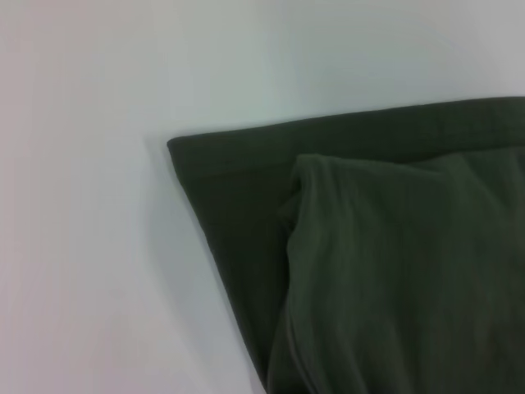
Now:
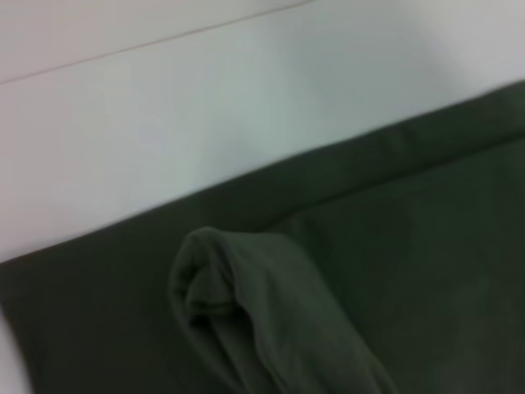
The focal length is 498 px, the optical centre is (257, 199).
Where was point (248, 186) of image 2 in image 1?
[317, 122]
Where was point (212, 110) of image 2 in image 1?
[290, 27]
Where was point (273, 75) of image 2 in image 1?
[368, 11]
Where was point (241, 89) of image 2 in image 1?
[328, 15]
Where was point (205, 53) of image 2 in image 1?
out of view
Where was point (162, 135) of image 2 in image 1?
[226, 37]
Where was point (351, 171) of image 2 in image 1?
[440, 138]
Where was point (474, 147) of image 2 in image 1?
out of view
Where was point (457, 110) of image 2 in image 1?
out of view
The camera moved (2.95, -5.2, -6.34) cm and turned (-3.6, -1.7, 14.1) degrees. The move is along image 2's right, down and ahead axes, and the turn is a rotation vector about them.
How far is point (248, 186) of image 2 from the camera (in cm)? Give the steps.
In image 1: (317, 122)
Lens distortion: small
Without the rotation = (317, 122) rotated by (3.6, 1.7, -14.1) degrees = (308, 75)
Parallax in y = 75 - 186 = -111 px
Pixels from centre = 75 - 199 = -124 px
Depth = (focal length * move down - pixels from centre * move ahead) / parallax = (498 * (-5.2) - (-124) * (-6.34)) / (-111) = (-2589.6 - 786.16) / (-111) = -3375.76 / (-111) = 30.4 cm
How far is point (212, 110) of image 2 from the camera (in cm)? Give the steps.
In image 1: (290, 27)
Lens distortion: small
Without the rotation = (290, 27) rotated by (3.6, 1.7, -14.1) degrees = (258, -14)
Parallax in y = -14 - 110 = -124 px
Pixels from centre = -14 - 199 = -213 px
Depth = (focal length * move down - pixels from centre * move ahead) / parallax = (498 * (-5.2) - (-213) * (-6.34)) / (-124) = (-2589.6 - 1350.42) / (-124) = -3940.02 / (-124) = 31.8 cm
